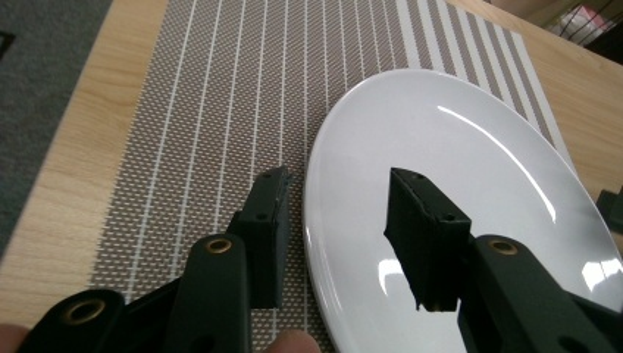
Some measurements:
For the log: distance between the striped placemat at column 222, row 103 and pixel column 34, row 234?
8.7 cm
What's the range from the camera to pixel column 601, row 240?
19.5 cm
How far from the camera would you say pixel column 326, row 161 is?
14.3 cm
